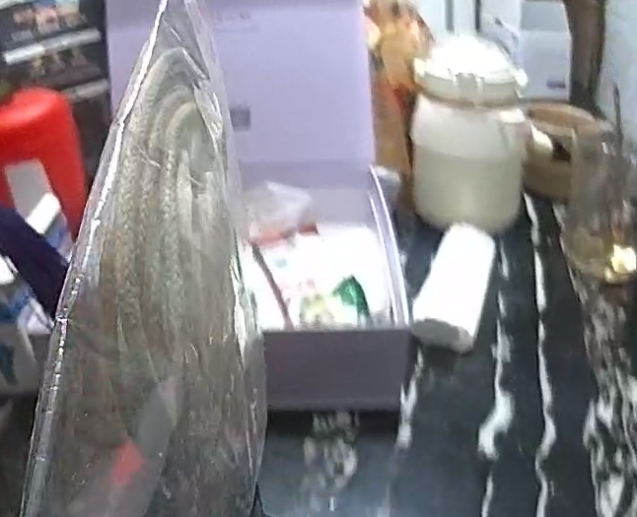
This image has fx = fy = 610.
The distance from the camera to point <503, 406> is 13.5 inches.
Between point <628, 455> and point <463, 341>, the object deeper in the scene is point <463, 341>.
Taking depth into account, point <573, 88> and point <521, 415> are 31.0 inches apart.
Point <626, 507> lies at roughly 10.8 inches from the camera.
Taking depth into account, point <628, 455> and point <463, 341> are 5.2 inches apart.
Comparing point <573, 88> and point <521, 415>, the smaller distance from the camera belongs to point <521, 415>.
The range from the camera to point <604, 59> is 34.7 inches.
